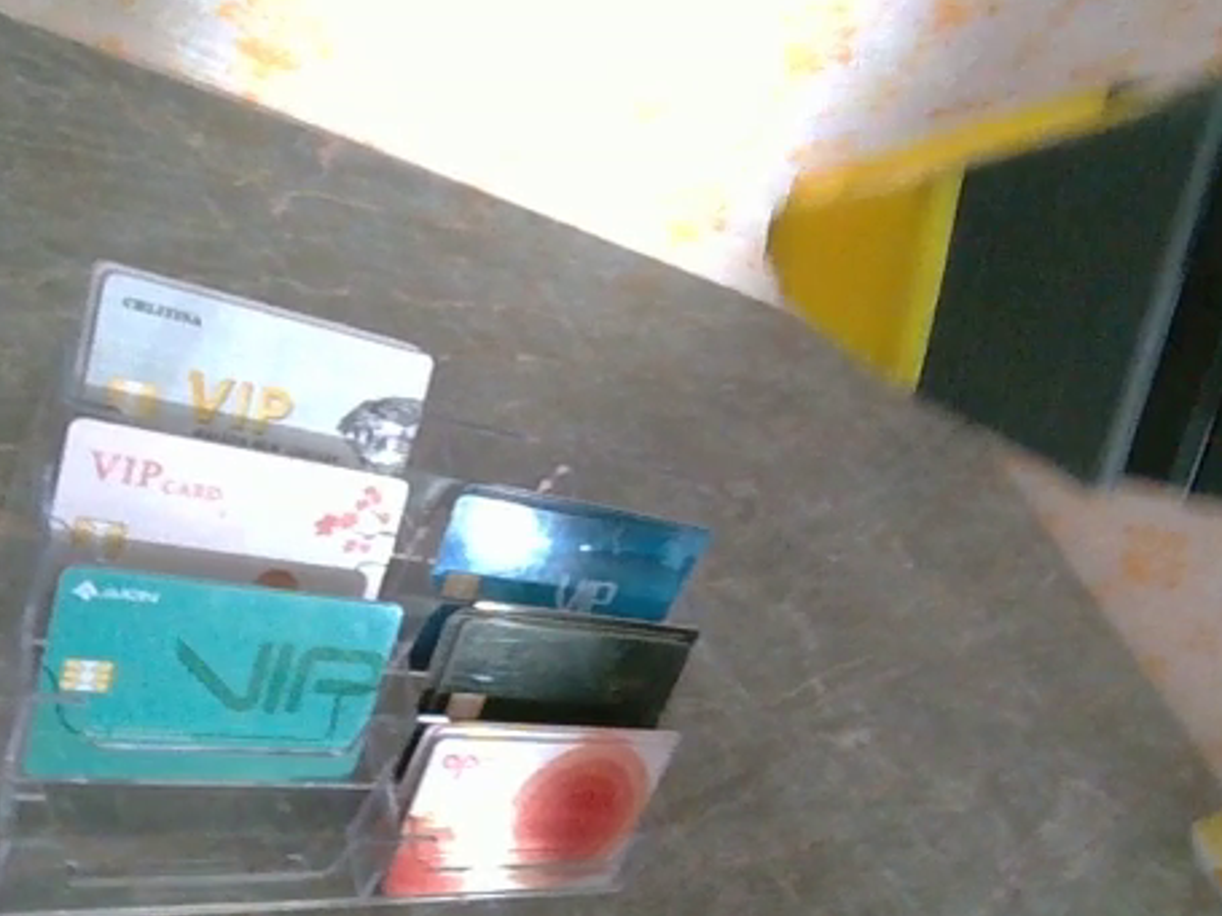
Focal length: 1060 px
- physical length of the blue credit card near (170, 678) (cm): 8
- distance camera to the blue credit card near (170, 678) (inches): 10
